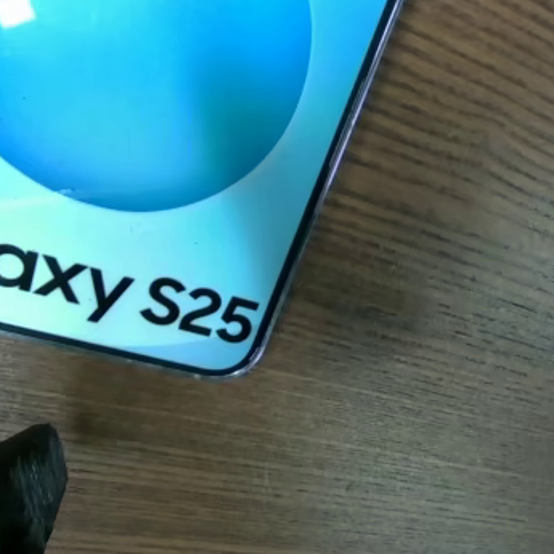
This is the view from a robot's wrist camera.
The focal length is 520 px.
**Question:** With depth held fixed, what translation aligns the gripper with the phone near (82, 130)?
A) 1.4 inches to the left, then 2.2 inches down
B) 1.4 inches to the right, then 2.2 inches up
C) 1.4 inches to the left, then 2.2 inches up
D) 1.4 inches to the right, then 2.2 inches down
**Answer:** C)

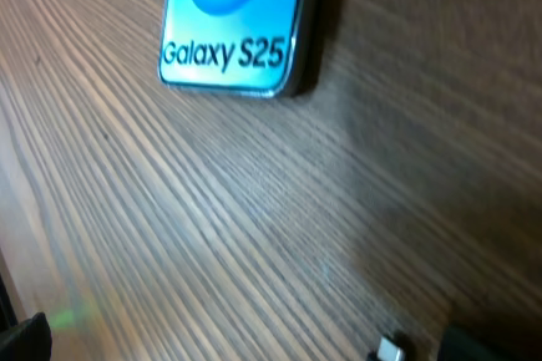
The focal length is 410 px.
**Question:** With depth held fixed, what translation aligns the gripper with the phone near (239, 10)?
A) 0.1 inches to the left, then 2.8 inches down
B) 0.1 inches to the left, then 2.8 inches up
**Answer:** B)

